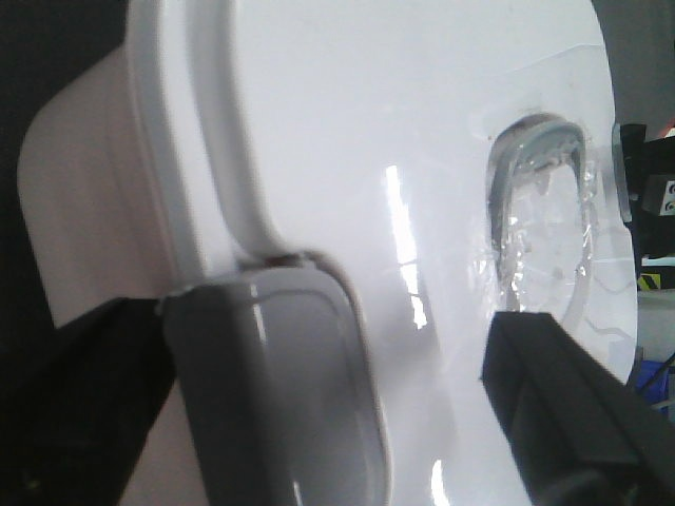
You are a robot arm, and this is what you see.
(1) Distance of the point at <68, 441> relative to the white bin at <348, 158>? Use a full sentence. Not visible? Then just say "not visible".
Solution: As the crow flies, the white bin at <348, 158> to the point at <68, 441> is 7.5 centimeters.
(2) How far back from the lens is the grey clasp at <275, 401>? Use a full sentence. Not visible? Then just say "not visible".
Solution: The distance between the lens and the grey clasp at <275, 401> is 9.1 centimeters.
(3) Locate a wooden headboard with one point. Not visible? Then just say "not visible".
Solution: not visible
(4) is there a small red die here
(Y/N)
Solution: N.
